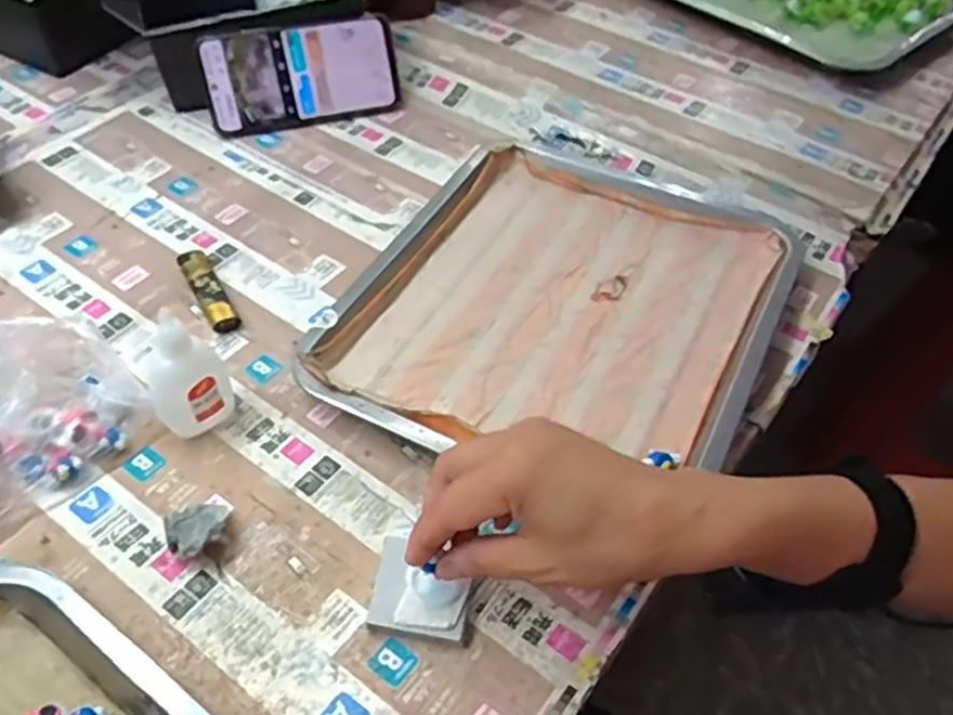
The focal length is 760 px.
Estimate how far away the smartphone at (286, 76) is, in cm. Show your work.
Opposite edges: (204, 87), (395, 58)
Actual size across the line of sight ≈ 16.6 cm
Size in pixels = √((395 − 204)² + (87 − 58)²) = 193 px
Distance from the camera = focal length × actual size / size in pixels = 760 × 16.6 / 193 = 65.4 cm
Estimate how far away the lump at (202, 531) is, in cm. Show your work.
Opposite edges: (164, 520), (229, 520)
Actual size across the line of sight ≈ 3.5 cm
Size in pixels = 229 − 164 = 65 px
Distance from the camera = focal length × actual size / size in pixels = 760 × 3.5 / 65 = 40.9 cm
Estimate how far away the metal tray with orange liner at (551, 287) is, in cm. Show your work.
Opposite edges: (310, 332), (727, 452)
Actual size across the line of sight ≈ 30.4 cm
Size in pixels = √((727 − 310)² + (452 − 332)²) = 434 px
Distance from the camera = focal length × actual size / size in pixels = 760 × 30.4 / 434 = 53.2 cm
